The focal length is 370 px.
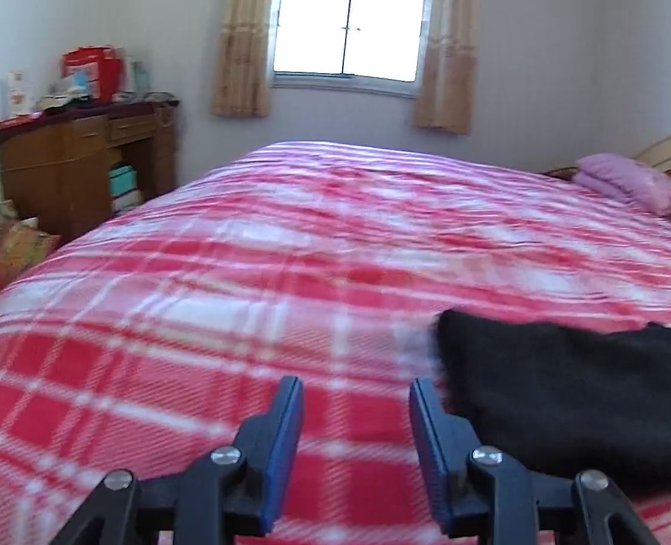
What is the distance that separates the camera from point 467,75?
6.294ft

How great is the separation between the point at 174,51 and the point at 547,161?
2627mm

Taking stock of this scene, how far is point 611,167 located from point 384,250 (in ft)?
5.011

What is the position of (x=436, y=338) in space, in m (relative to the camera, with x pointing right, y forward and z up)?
(0.062, 0.216, -0.040)

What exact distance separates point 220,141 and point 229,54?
57.7 centimetres

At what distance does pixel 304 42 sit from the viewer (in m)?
2.057

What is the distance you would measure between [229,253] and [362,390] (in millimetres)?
176

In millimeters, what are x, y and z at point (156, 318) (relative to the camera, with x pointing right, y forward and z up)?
(-102, 191, -25)

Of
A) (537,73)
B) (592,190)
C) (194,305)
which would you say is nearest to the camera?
(194,305)

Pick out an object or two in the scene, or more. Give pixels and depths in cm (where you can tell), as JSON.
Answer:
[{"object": "window", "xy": [358, 4]}, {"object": "folded pink quilt", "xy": [634, 181], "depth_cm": 111.3}, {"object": "plaid blanket", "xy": [244, 273], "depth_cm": 26.5}, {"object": "pants", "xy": [604, 393], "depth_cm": 16.6}, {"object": "wooden desk", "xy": [82, 160], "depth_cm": 128.3}]

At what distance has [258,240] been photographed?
0.332m

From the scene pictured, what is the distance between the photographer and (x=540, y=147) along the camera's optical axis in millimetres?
2109

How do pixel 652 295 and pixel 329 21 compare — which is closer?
pixel 652 295

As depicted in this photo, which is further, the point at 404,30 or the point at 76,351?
the point at 404,30

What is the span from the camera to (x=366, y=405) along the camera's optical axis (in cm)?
16.4

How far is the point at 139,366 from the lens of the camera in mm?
157

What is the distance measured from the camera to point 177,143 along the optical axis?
217.8cm

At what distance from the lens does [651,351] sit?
20.2 cm
